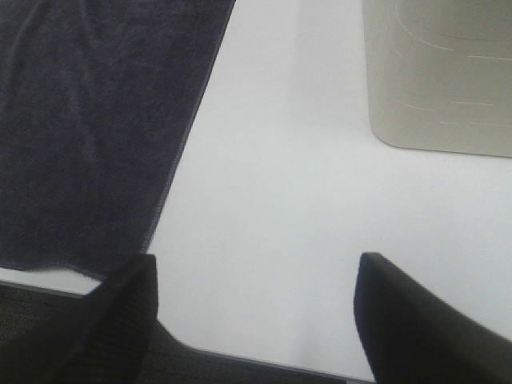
Is the separation between the large dark charcoal terry-cloth towel at <104, 78> and the tool tip below 24 inches? True or false? True
How deep is the beige smooth-sided bin at <440, 54> relative to the fingertips, in the gripper's pointing direction (inches)? Roughly 7.8 inches.
How far is the beige smooth-sided bin at <440, 54> laterally from where the fingertips are (inches)? Best guess: 5.4 inches right.
How far do you have to raise or lower the gripper, in its own frame, to point straight at the beige smooth-sided bin at <440, 54> (inches)? That's 2.0 inches up, gripper frame.
